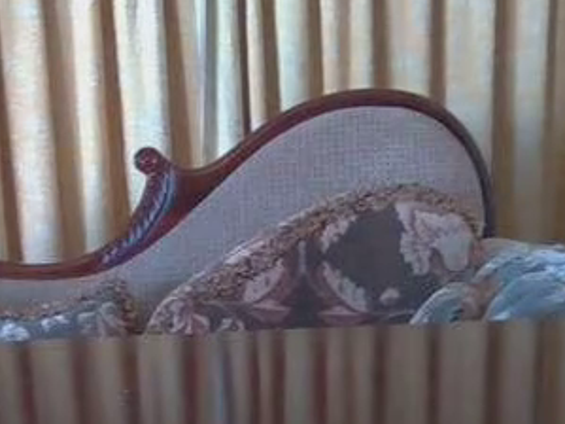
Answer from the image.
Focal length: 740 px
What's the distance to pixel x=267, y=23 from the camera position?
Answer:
232.6 cm.
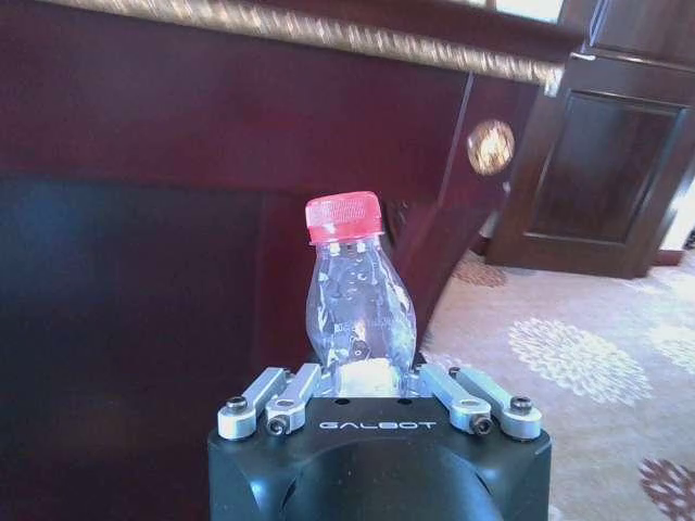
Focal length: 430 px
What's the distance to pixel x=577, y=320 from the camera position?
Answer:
163.3 cm.
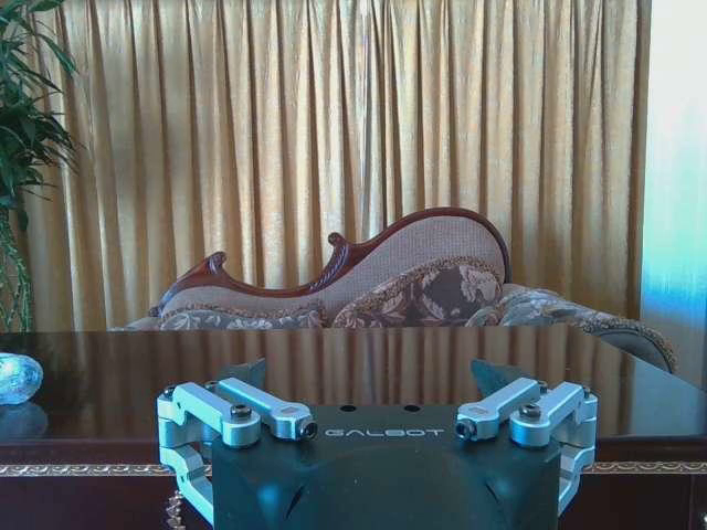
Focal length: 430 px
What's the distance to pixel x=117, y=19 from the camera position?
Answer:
245.7 cm.
